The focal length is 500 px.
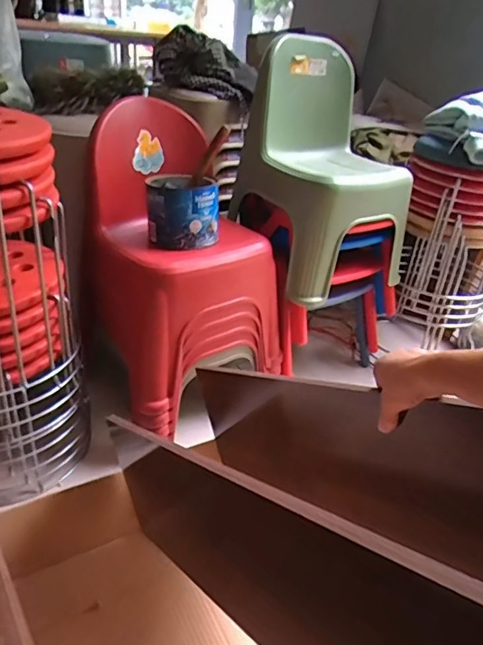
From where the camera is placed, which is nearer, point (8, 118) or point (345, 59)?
point (8, 118)

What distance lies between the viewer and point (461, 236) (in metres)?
1.286

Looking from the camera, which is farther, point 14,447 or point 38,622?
point 14,447

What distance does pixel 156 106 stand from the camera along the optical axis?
1121 mm

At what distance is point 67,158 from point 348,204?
0.640 meters

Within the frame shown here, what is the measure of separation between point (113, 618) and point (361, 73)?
1.875 m

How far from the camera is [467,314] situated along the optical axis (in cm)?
146.2

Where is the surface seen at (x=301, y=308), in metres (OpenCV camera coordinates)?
(0.145, -0.034, 1.208)

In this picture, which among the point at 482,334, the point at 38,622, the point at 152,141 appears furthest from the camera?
the point at 482,334

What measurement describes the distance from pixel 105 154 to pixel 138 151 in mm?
81

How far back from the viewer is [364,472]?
1.018 metres

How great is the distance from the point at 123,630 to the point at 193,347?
0.528m

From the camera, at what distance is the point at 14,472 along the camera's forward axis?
1.005 meters

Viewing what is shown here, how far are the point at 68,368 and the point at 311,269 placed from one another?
577 mm

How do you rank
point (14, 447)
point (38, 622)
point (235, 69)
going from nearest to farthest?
point (38, 622), point (14, 447), point (235, 69)

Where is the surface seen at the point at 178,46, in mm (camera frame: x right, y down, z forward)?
(-171, -747, 1352)

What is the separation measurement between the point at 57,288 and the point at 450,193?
3.197 feet

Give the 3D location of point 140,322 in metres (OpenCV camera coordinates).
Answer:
(-0.210, -0.001, 1.033)

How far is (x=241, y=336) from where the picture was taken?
116.5cm

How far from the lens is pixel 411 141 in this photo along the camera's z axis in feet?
4.970

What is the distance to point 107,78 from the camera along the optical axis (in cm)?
125.4

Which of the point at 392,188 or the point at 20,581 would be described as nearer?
the point at 20,581

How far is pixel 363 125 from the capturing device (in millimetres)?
1565
